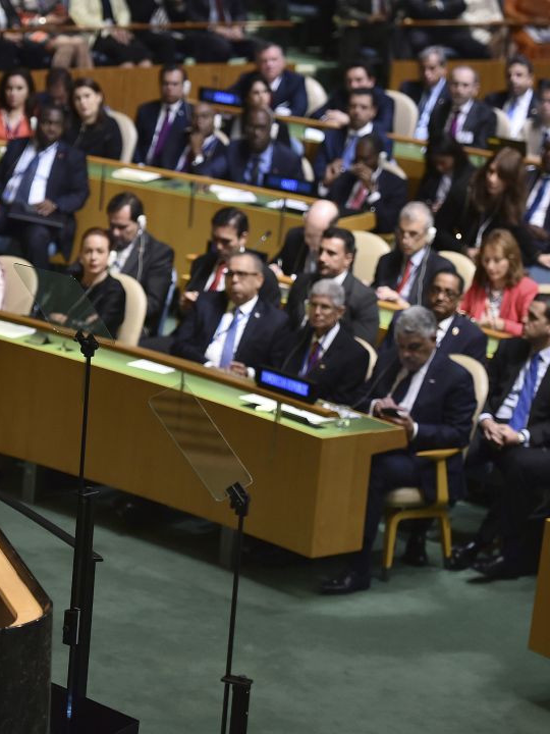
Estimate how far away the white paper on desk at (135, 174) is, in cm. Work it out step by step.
Edge pixels: (113, 171), (158, 179)
Physical size ~ 26.6 cm
Size in the image = sqrt((158 - 113)**2 + (179 - 171)**2) = 46 px
Focal length ~ 3470 px
Depth = focal length * physical size / size in the image = 3470 * 26.6 / 46 = 2006.6 cm
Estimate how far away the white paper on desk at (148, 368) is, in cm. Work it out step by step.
Edge pixels: (131, 361), (173, 372)
Physical size ~ 17.5 cm
Size in the image = sqrt((173 - 131)**2 + (372 - 361)**2) = 43 px
Depth = focal length * physical size / size in the image = 3470 * 17.5 / 43 = 1412.2 cm
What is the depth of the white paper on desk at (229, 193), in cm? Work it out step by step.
Edge pixels: (208, 189), (257, 199)
Physical size ~ 27.5 cm
Size in the image = sqrt((257 - 208)**2 + (199 - 189)**2) = 50 px
Depth = focal length * physical size / size in the image = 3470 * 27.5 / 50 = 1908.5 cm
